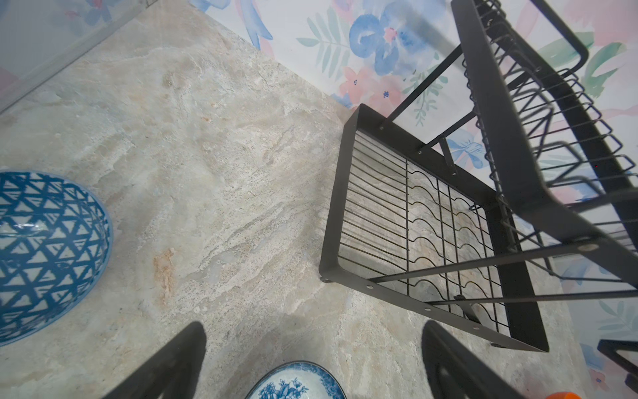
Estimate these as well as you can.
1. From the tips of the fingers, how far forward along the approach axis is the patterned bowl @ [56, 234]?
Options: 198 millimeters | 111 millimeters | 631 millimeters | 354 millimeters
111 millimeters
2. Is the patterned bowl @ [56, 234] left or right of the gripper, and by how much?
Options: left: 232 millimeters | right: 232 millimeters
left: 232 millimeters
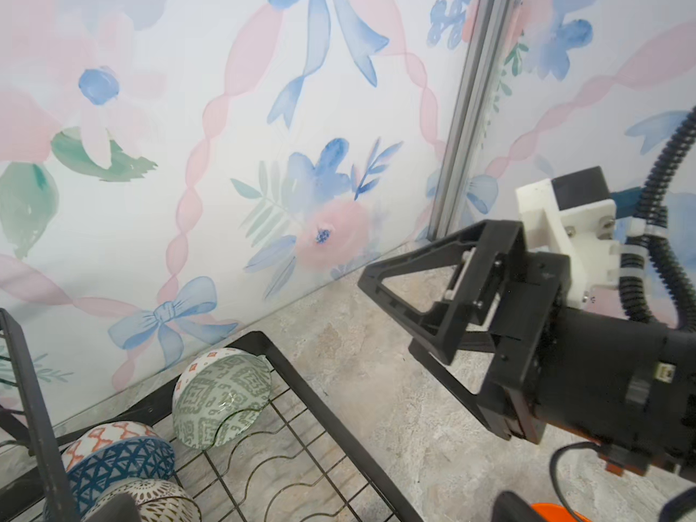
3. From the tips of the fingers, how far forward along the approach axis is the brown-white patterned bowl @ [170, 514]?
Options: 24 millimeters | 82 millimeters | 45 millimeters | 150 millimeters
150 millimeters
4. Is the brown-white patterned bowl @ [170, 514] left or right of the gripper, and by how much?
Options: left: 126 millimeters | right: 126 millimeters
left: 126 millimeters
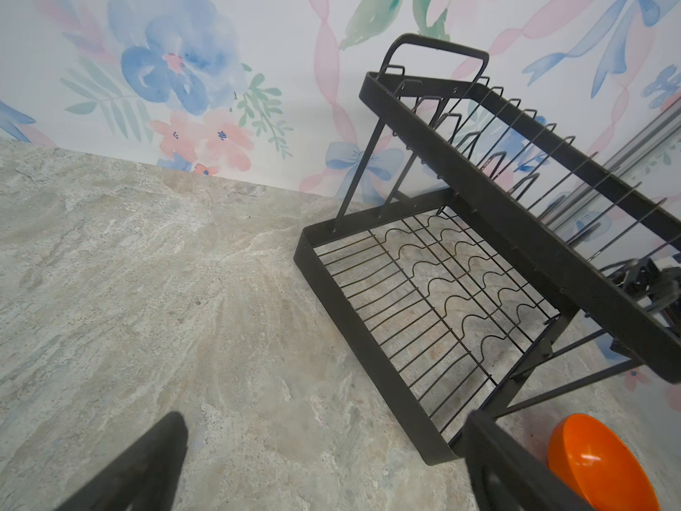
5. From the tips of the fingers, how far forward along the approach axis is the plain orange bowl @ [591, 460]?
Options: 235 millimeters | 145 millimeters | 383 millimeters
145 millimeters
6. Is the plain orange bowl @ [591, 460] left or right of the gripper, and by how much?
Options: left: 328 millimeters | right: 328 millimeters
right: 328 millimeters
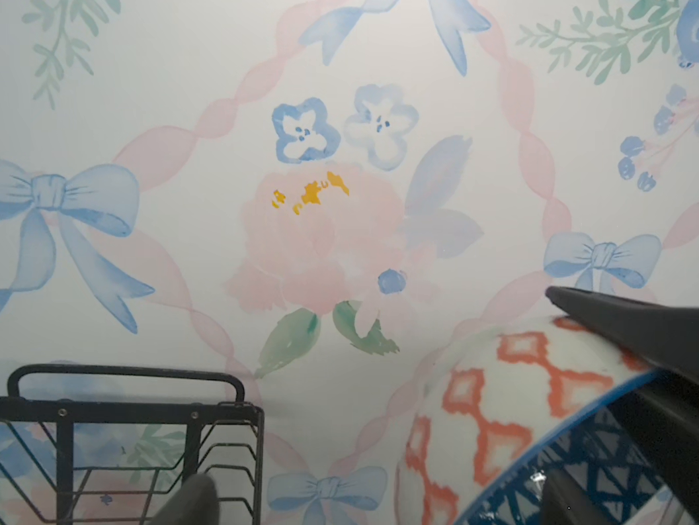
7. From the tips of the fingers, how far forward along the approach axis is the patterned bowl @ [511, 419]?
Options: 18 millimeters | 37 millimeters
18 millimeters
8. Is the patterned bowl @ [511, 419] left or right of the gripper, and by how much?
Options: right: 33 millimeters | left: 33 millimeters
right: 33 millimeters
